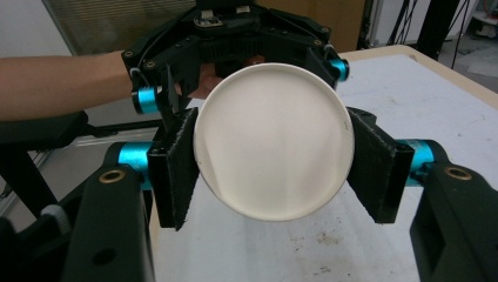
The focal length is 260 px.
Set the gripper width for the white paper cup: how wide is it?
Roughly 5.8 cm
